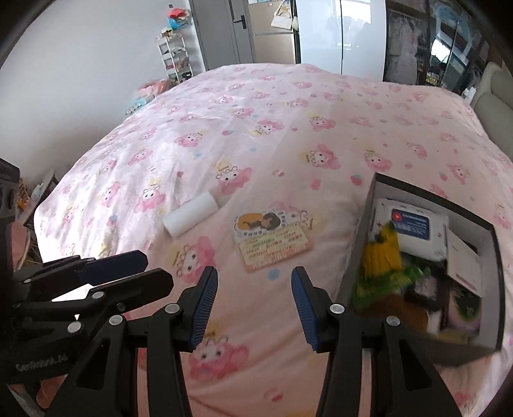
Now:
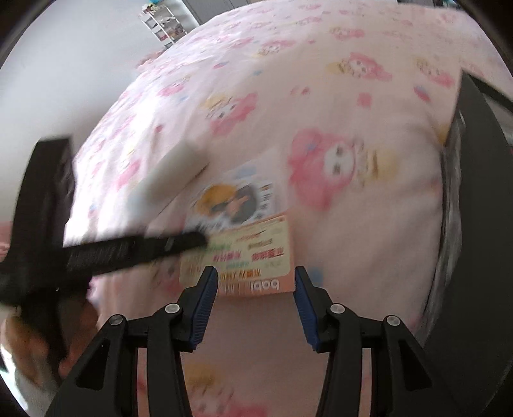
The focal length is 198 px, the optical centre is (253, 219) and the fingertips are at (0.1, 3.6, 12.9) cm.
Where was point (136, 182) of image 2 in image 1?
[163, 211]
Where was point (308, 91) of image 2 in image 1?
[283, 174]
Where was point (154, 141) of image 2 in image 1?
[176, 183]
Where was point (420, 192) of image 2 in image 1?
[335, 239]
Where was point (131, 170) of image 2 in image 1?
[157, 200]
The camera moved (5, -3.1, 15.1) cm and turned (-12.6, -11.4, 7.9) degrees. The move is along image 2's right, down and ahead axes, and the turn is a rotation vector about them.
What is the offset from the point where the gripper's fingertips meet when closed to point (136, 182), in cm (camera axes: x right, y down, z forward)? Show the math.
In image 1: (163, 211)
Lens distortion: too large to triangulate
Estimated depth ≈ 24.2 cm
Right of the camera ≈ -16.7 cm
Down from the camera ≈ -5.2 cm
From the fingertips = (right, down, depth) − fingertips = (-16.7, -5.2, 24.2) − (0.1, 3.6, 12.9) = (-16.8, -8.8, 11.3) cm
Between the fingers? no
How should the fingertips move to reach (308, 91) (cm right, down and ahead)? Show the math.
In image 1: (283, 174)
Lens distortion: too large to triangulate
Estimated depth ≈ 20.2 cm
Right of the camera ≈ 6.8 cm
Down from the camera ≈ -16.0 cm
From the fingertips = (right, down, depth) − fingertips = (6.8, -16.0, 20.2) − (0.1, 3.6, 12.9) = (6.7, -19.6, 7.3) cm
Between the fingers? no
